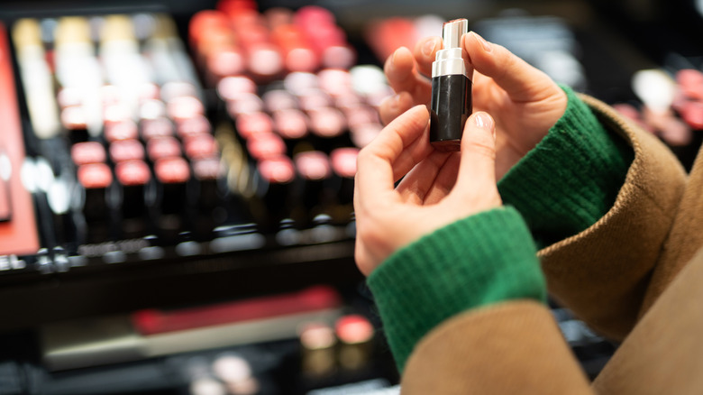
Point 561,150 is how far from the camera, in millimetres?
748 millimetres

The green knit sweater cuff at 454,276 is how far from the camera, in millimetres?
551 millimetres

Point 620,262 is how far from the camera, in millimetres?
764 millimetres

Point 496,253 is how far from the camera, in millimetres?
553 millimetres

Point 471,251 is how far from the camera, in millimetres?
553 millimetres

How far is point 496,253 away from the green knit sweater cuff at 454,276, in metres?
0.027 metres

